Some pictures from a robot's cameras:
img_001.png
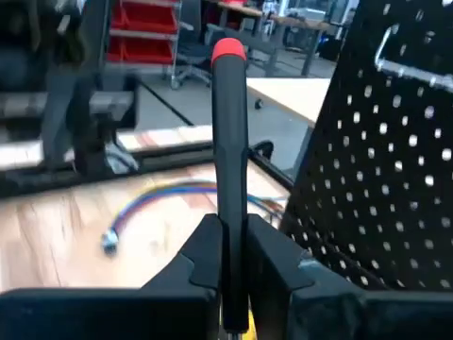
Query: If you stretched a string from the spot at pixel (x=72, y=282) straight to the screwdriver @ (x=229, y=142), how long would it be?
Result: 37.0 centimeters.
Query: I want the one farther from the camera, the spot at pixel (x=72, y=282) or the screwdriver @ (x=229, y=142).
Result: The spot at pixel (x=72, y=282).
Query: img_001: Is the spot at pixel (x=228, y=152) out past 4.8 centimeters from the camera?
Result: Yep.
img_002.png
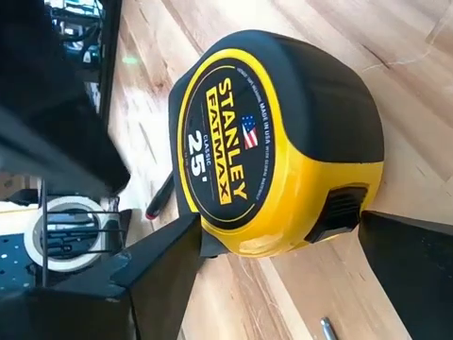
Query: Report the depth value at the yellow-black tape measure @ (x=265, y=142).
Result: 8.8 centimeters.
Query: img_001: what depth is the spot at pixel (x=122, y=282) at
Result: 39.0 centimeters.
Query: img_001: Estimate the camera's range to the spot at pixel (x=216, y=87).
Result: 10.9 centimeters.
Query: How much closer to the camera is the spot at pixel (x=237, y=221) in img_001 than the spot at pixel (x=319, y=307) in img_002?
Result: 4.1 centimeters.
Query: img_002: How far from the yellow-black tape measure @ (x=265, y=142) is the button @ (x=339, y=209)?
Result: 3.1 centimeters.
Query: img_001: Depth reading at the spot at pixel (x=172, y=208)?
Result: 53.8 centimeters.
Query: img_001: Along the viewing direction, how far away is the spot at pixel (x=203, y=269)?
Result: 6.5 centimeters.
